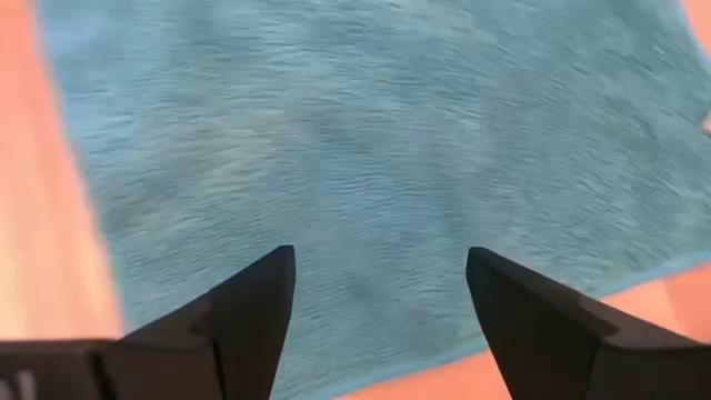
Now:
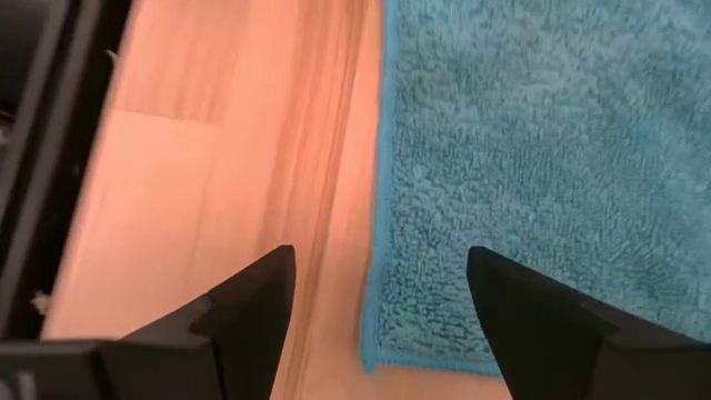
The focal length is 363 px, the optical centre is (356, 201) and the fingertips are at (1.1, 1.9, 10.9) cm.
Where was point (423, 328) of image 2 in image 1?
out of view
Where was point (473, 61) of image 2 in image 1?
[159, 173]
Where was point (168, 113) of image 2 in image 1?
out of view
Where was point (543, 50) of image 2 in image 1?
[219, 135]
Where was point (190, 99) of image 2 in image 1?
out of view
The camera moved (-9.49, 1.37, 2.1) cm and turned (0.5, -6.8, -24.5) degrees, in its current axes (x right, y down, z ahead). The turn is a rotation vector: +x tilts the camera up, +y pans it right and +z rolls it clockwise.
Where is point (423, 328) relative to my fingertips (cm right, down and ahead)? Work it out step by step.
Same point in image 1: out of view, so can't triangulate
Depth ≈ 12.3 cm
Right of the camera = (x − centre x) × depth / focal length = (423 − 356) × 12.3 / 363 = 2.3 cm
Down from the camera = (y − centre y) × depth / focal length = (328 − 201) × 12.3 / 363 = 4.3 cm
Offset = (right, down, depth) − fingertips = (2.3, 4.3, 12.3) − (1.1, 1.9, 10.9) = (1.2, 2.4, 1.4) cm
Between the fingers? no
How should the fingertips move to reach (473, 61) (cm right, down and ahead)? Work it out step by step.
Same point in image 1: (159, 173)
Lens distortion: small
Without the rotation = (159, 173) rotated by (-0.5, 6.8, 24.5) degrees = (237, 111)
Shift in x = 237 − 473 = -236 px
Pixels from centre = 237 − 356 = -119 px
Depth = (focal length × move right − pixels from centre × move ahead) / shift = (363 × (-9.49) − (-119) × 2.1) / (-236) = (-3444.87 − (-249.9)) / (-236) = -3194.97 / (-236) = 13.5 cm
Right of the camera = (x − centre x) × depth / focal length = (473 − 356) × 13.5 / 363 = 4.4 cm
Down from the camera = (y − centre y) × depth / focal length = (61 − 201) × 13.5 / 363 = -5.2 cm
Offset = (right, down, depth) − fingertips = (4.4, -5.2, 13.5) − (1.1, 1.9, 10.9) = (3.3, -7.1, 2.6) cm
Between the fingers? no
